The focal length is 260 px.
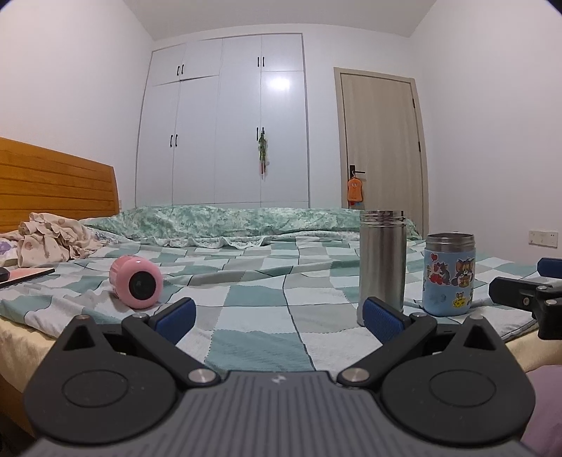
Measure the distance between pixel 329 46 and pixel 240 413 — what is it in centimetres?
303.6

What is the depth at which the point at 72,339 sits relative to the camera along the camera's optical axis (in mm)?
65

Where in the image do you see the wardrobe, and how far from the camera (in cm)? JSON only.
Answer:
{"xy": [225, 120], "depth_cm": 230.4}

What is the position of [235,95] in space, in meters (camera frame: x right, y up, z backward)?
(-0.441, 1.348, -2.286)

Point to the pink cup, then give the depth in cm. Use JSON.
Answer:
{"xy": [136, 281], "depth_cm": 35.1}

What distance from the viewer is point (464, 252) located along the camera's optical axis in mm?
286

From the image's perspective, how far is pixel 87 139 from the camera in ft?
5.016

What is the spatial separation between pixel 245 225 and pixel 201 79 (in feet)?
6.502

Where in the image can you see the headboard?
[56,179]

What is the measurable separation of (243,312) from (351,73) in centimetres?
269.3

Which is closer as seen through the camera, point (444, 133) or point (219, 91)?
point (444, 133)

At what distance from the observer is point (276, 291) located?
475 millimetres

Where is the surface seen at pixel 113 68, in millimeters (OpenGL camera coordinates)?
(-1508, 1498, -1657)

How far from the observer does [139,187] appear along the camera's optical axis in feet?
7.731

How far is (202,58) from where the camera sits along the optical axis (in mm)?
2256

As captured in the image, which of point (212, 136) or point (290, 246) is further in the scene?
point (212, 136)

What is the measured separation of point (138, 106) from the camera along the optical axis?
7.342ft

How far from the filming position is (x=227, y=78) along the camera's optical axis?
227.3cm

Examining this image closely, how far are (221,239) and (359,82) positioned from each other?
87.05 inches

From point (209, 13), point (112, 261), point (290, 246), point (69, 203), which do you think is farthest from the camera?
point (209, 13)

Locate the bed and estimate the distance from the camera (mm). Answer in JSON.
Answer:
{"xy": [246, 316], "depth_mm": 349}
